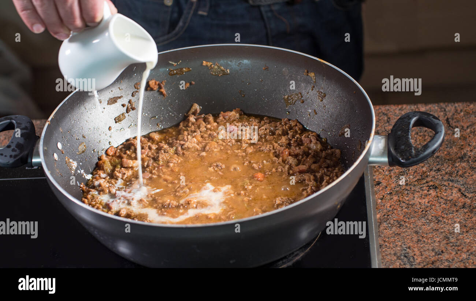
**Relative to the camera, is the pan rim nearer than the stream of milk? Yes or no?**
Yes.

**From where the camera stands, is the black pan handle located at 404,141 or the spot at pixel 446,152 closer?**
The black pan handle located at 404,141.

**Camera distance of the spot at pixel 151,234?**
50.6cm.

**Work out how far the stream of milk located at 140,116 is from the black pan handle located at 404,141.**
27.6cm.

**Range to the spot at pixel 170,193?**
66.5cm.

